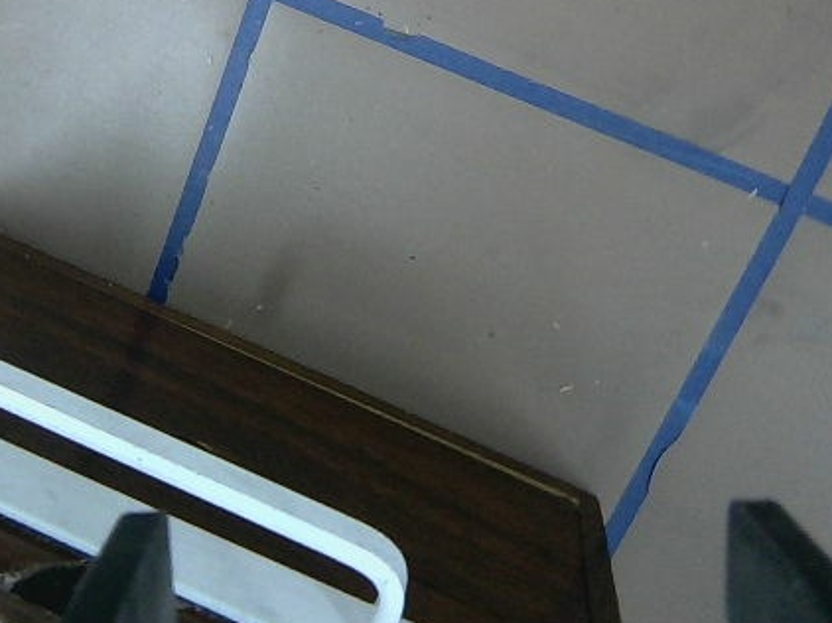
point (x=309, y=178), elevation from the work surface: 0.0 centimeters.
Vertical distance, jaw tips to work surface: 25.2 centimeters.
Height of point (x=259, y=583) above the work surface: 15.7 centimeters.
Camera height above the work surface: 39.5 centimeters.
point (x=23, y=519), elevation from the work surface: 17.5 centimeters.
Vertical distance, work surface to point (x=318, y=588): 14.8 centimeters.
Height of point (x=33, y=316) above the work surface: 6.3 centimeters.
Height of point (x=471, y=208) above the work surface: 0.0 centimeters.
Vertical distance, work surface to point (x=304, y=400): 3.3 centimeters.
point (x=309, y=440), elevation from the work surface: 6.3 centimeters.
